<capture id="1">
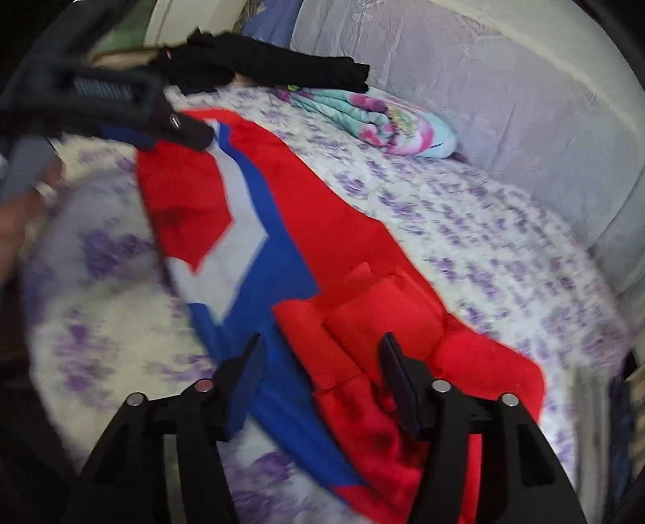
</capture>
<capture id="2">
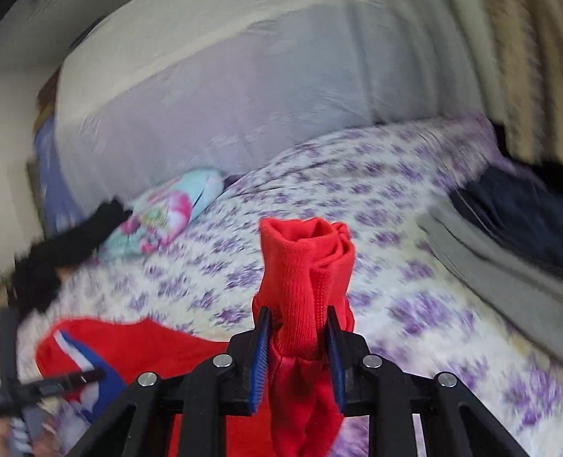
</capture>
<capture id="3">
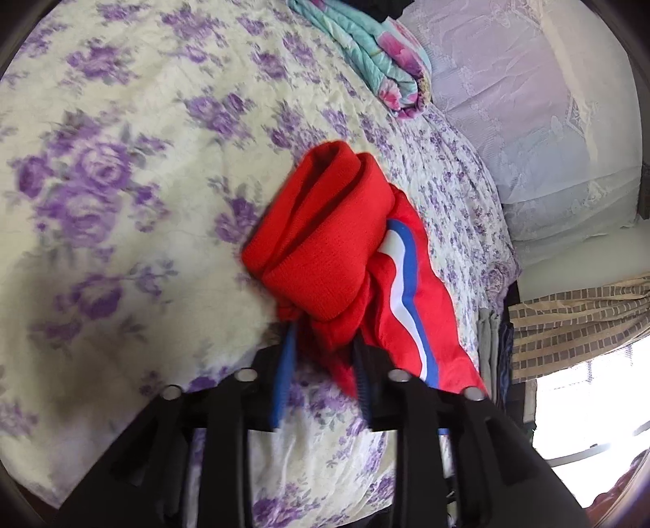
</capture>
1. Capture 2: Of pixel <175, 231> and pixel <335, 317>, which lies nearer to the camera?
pixel <335, 317>
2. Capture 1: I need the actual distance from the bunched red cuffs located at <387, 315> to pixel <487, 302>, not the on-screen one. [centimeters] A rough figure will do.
21
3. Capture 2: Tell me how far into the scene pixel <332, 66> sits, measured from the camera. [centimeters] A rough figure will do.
69
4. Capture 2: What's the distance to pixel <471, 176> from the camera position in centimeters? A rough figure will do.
53
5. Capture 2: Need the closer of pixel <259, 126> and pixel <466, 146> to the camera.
pixel <466, 146>
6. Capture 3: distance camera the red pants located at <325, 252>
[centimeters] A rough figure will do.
11
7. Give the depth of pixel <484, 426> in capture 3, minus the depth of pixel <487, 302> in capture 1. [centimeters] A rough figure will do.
-21
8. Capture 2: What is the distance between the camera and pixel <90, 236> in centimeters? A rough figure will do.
67
